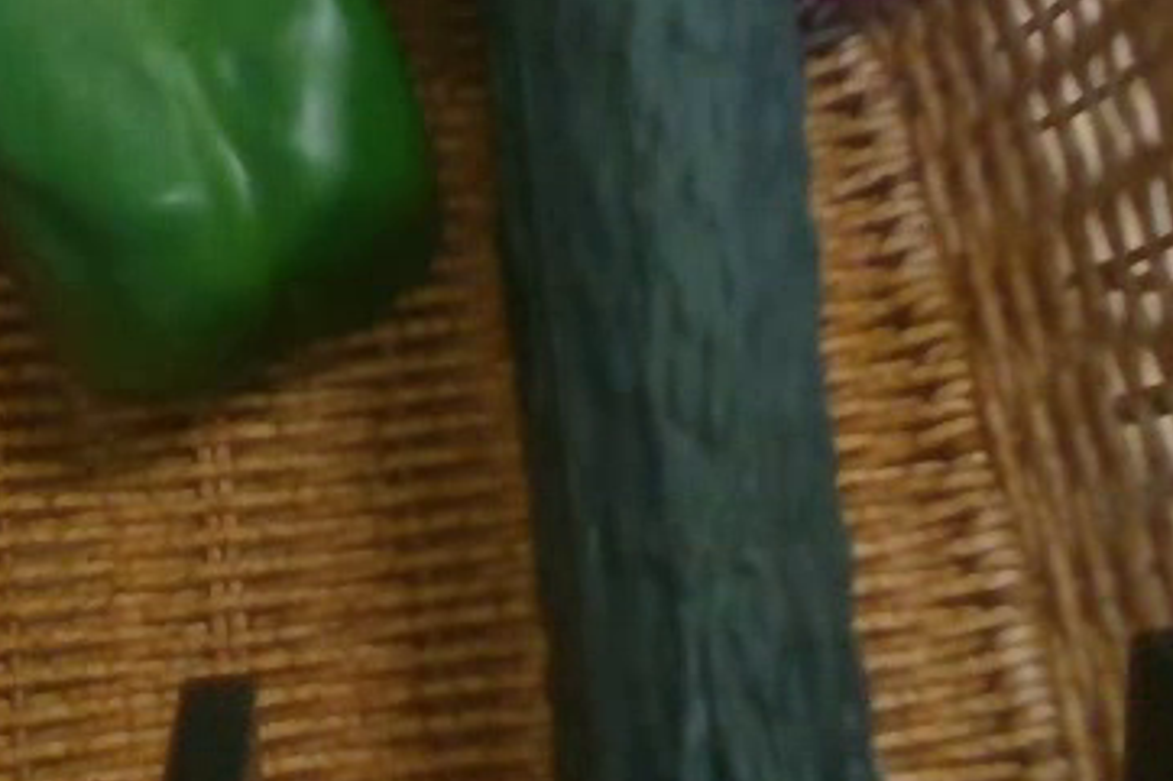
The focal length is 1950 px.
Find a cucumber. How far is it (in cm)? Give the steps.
Position in the image: (678, 419)
Edges: (516, 328), (820, 301)
Size in the image = √((820 − 516)² + (328 − 301)²) = 305 px
Actual size ≈ 3.3 cm
Depth = focal length × actual size / size in the image = 1950 × 3.3 / 305 = 21.1 cm
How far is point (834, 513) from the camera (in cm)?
20.9
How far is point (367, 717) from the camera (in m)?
0.280
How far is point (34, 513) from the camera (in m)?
0.295
